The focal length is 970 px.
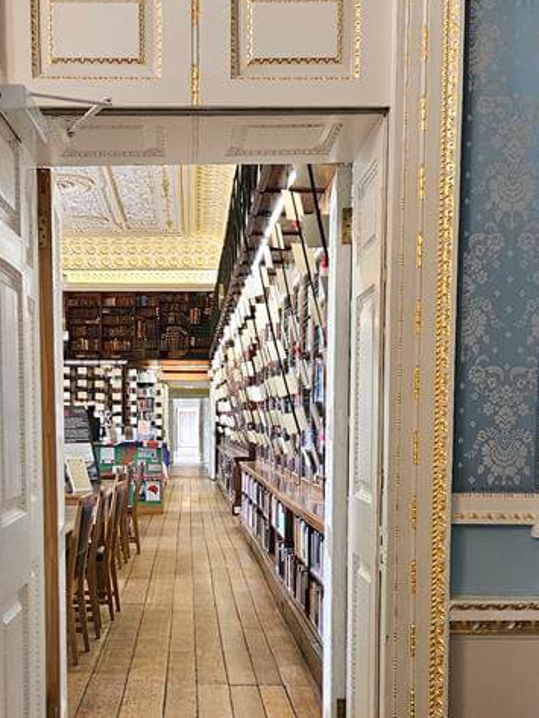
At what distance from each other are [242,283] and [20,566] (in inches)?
321

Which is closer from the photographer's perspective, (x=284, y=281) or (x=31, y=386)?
(x=31, y=386)

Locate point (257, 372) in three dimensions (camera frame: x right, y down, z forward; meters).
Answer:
(-0.14, 0.17, 10.55)

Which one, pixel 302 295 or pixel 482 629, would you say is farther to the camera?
pixel 302 295

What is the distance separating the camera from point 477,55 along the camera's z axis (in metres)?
3.19

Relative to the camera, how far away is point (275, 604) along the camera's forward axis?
8033 mm

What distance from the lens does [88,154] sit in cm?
347

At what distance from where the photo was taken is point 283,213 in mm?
6739

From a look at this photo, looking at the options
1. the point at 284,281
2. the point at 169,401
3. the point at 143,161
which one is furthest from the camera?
the point at 169,401

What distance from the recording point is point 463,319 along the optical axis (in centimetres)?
314

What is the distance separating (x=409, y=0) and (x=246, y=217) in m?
5.21

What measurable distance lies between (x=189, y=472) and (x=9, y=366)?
87.4ft

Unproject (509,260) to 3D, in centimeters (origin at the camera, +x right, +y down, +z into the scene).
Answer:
(74, -29, 317)

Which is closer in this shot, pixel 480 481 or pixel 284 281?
pixel 480 481

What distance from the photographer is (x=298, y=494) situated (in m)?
6.78

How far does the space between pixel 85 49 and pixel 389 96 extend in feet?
3.04

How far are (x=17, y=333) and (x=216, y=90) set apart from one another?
37.5 inches

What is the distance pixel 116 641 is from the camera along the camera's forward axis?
21.2ft

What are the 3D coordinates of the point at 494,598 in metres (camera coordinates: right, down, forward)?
(0.72, 0.77, 3.08)

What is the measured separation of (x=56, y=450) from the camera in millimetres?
3696

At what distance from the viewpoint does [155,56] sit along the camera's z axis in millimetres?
3107

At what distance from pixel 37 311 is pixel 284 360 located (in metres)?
4.34

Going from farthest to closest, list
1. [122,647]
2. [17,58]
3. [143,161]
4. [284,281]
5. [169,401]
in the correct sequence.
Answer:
[169,401] → [284,281] → [122,647] → [143,161] → [17,58]
